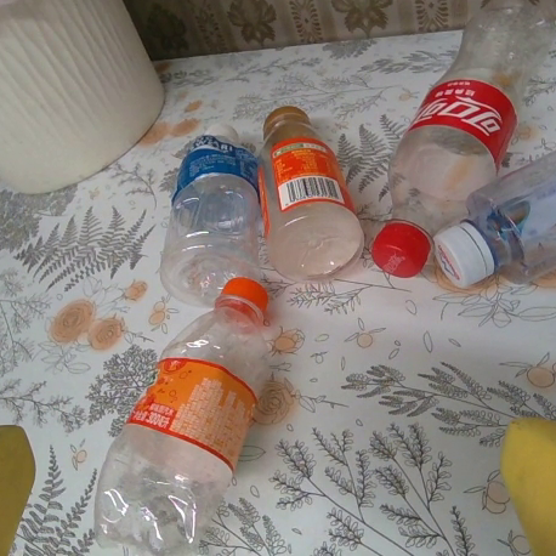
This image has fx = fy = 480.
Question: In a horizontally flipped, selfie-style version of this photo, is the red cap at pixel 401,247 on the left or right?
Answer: left

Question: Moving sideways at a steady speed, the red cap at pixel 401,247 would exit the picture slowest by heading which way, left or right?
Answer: left

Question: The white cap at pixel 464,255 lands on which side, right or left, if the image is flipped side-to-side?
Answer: left

